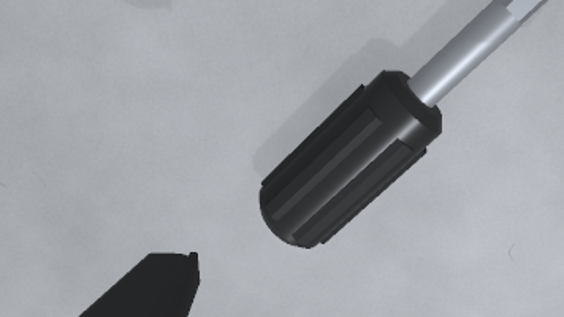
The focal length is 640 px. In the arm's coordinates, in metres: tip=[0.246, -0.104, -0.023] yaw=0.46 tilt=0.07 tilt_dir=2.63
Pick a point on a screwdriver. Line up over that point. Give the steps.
Screwdriver: at (382, 129)
Going straight down, the gripper lands at: (400, 150)
Offset right in the image ≈ -0.004 m
Offset up in the image ≈ 0.004 m
Image right, in the arm's axes = (cos(yaw), sin(yaw)) = (cos(0.46), sin(0.46)) = (0.896, 0.444)
Image up, in the arm's axes = (-sin(yaw), cos(yaw)) = (-0.444, 0.896)
Move = offset right × image right + offset up × image up = -0.004 × (0.896, 0.444) + 0.004 × (-0.444, 0.896) = (-0.005, 0.002) m
Target = tip + move = (0.246, -0.104) + (-0.005, 0.002) = (0.241, -0.102) m
Distance to move = √((-0.005)² + 0.002²) = 0.005 m
Lined up before the move (within 0.02 m)? 0.005 < 0.02, so yes
